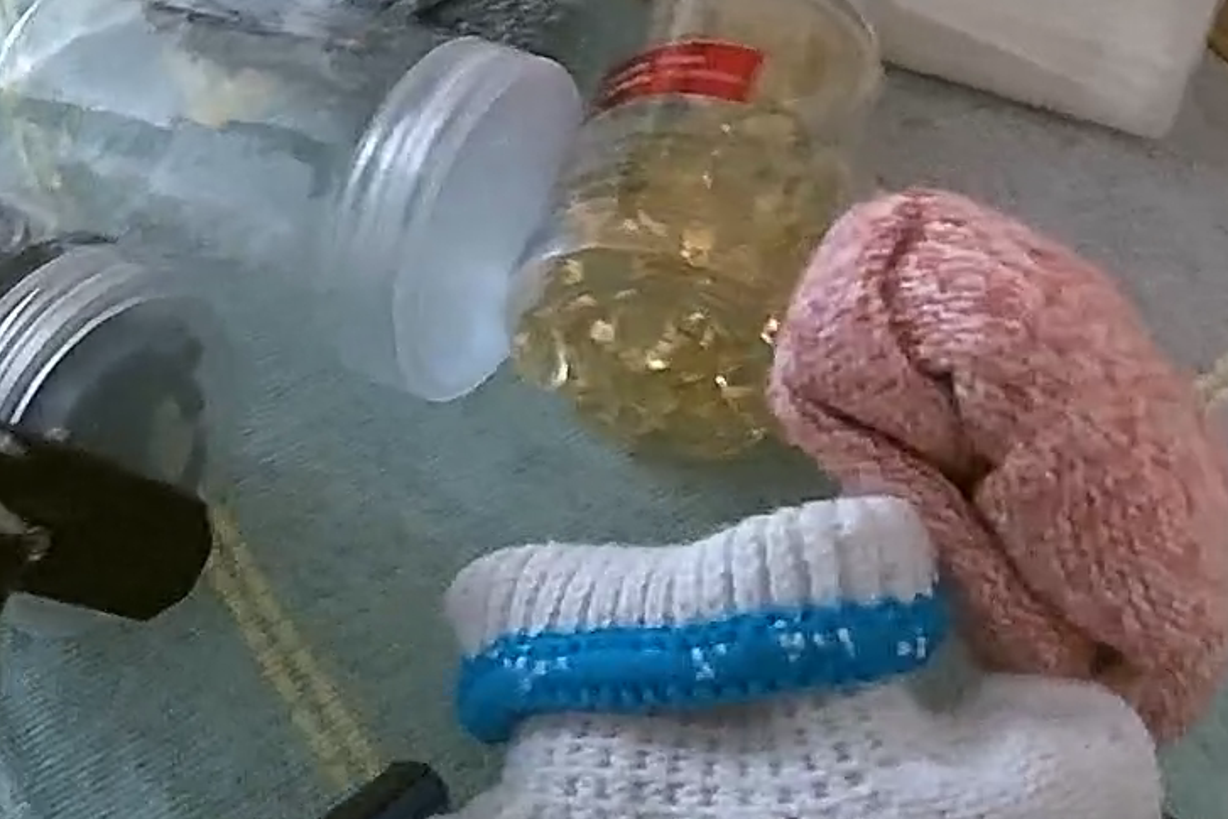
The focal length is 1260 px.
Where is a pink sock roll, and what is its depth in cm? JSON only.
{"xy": [1012, 444], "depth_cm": 11.6}
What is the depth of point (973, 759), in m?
0.113
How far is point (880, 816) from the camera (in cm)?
11.1
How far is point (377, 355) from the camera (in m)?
0.168
